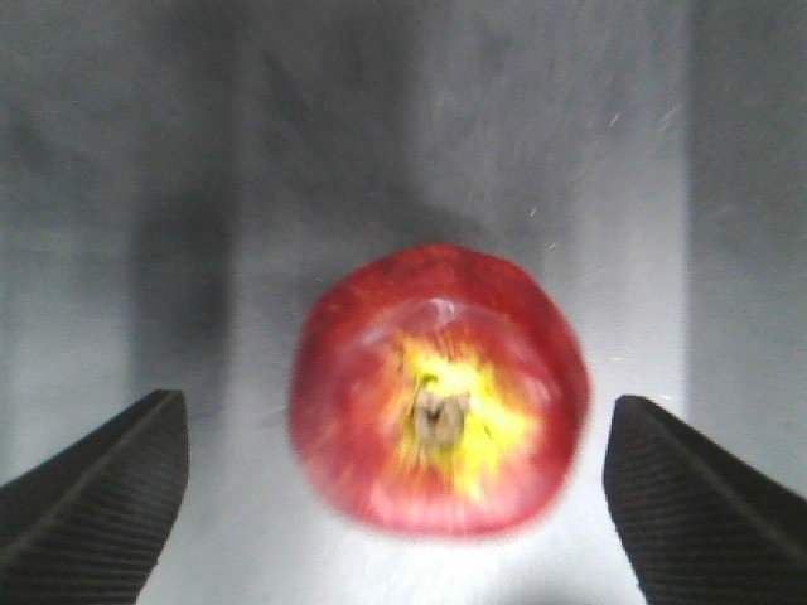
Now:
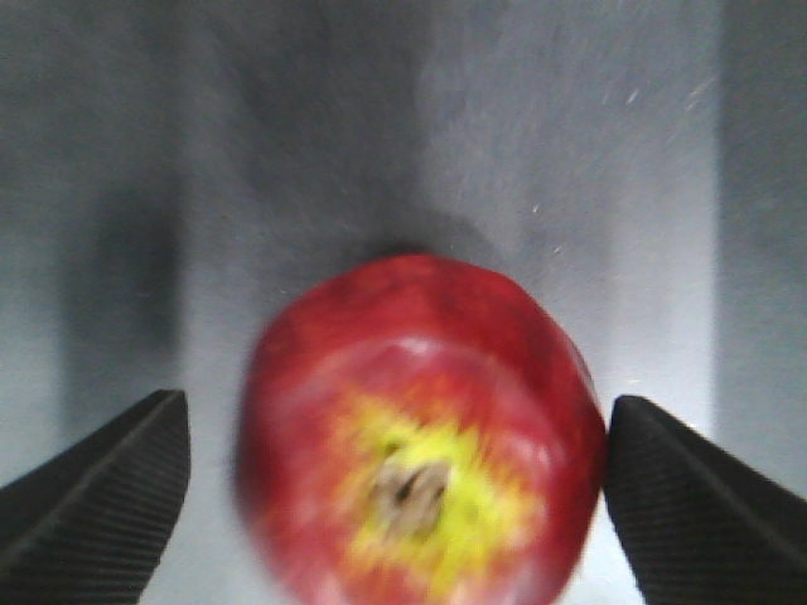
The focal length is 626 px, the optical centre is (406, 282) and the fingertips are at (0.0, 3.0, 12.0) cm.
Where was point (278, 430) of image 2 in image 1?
[337, 365]
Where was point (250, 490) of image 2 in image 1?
[305, 420]
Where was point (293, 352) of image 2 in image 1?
[347, 310]
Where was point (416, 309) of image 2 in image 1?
[447, 279]
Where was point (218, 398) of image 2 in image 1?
[264, 370]
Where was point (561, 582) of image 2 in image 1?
[556, 485]
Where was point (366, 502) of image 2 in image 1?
[405, 420]
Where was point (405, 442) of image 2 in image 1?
[436, 376]
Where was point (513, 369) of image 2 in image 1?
[522, 325]
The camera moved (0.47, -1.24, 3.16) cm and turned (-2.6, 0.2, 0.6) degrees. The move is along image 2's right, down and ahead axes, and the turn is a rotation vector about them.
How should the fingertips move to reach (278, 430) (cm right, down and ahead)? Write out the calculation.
Match in image 1: (337, 365)
Lens distortion: small
Corrected for the turn = (337, 365) rotated by (2.6, -0.2, -0.6) degrees = (336, 337)
Shift in y = 337 - 430 = -93 px
Pixels from centre = 337 - 282 = 55 px
Depth = (focal length * move down - pixels from centre * move ahead) / shift = (626 * (-1.24) - 55 * 3.16) / (-93) = (-776.24 - 173.8) / (-93) = -950.04 / (-93) = 10.2 cm
Right of the camera = (x - centre x) * depth / focal length = (278 - 406) * 10.2 / 626 = -2.1 cm
Down from the camera = (y - centre y) * depth / focal length = (430 - 282) * 10.2 / 626 = 2.4 cm
From the fingertips = (right, down, depth) - fingertips = (-2.1, 2.4, 10.2) - (0.0, 3.0, 12.0) = (-2.1, -0.6, -1.8) cm
Between the fingers? maybe
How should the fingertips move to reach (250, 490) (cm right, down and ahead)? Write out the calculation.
Match in image 1: (305, 420)
Lens distortion: small
Corrected for the turn = (305, 420) rotated by (2.6, -0.2, -0.6) degrees = (305, 392)
Shift in y = 392 - 490 = -98 px
Pixels from centre = 392 - 282 = 110 px
Depth = (focal length * move down - pixels from centre * move ahead) / shift = (626 * (-1.24) - 110 * 3.16) / (-98) = (-776.24 - 347.6) / (-98) = -1123.84 / (-98) = 11.5 cm
Right of the camera = (x - centre x) * depth / focal length = (250 - 406) * 11.5 / 626 = -2.9 cm
Down from the camera = (y - centre y) * depth / focal length = (490 - 282) * 11.5 / 626 = 3.8 cm
From the fingertips = (right, down, depth) - fingertips = (-2.9, 3.8, 11.5) - (0.0, 3.0, 12.0) = (-2.9, 0.8, -0.5) cm
Between the fingers? maybe
